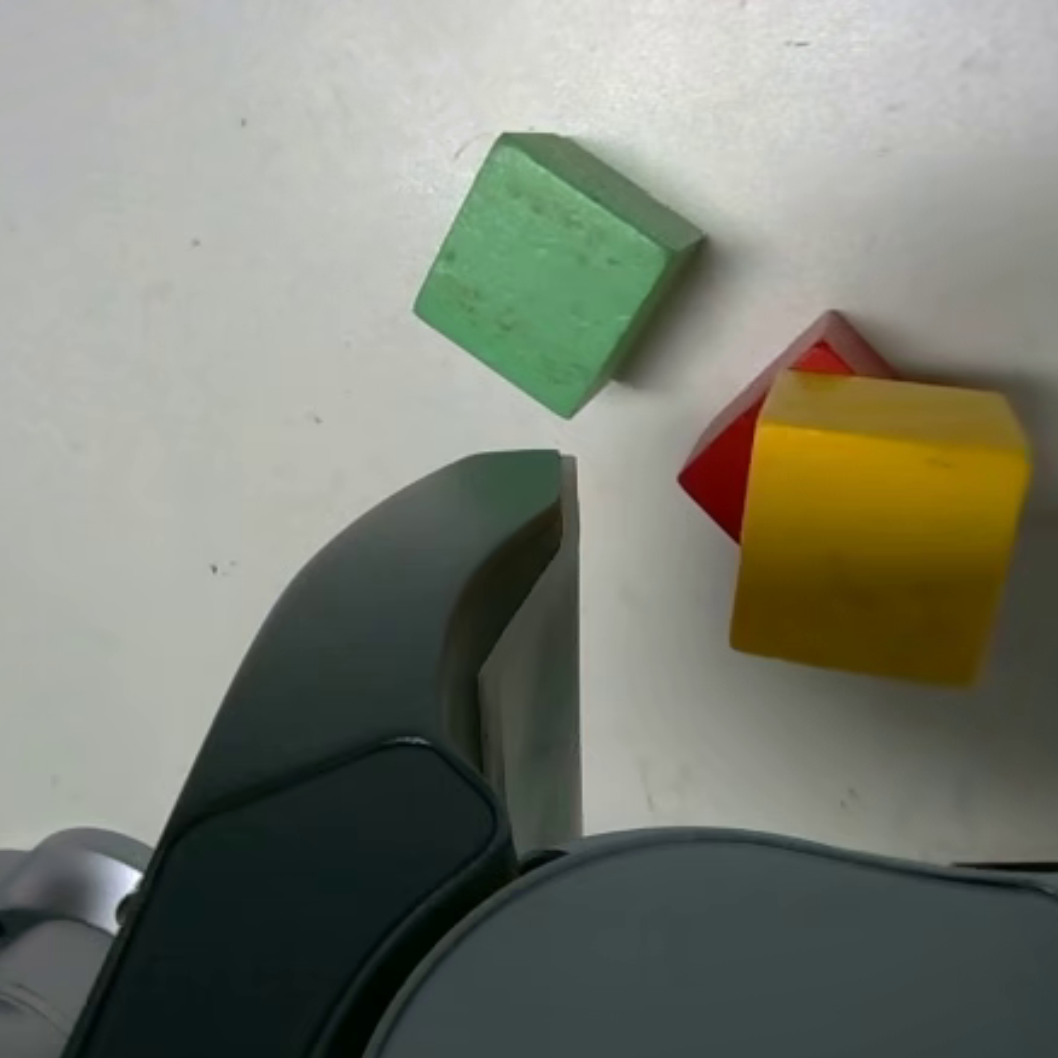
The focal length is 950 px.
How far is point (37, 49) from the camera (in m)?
0.24
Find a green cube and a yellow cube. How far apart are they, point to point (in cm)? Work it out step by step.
Green cube: at (551, 266), depth ≈ 18.4 cm
Yellow cube: at (878, 520), depth ≈ 14.1 cm
Difference in the image plane ≈ 7.1 cm
Depth difference = 18.4 − 14.1 = 4.3 cm
Distance = √(difference in the image plane² + depth difference²) = √(7.1² + 4.3²) = 8.3 cm
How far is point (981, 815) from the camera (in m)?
0.25
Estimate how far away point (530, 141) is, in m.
0.19
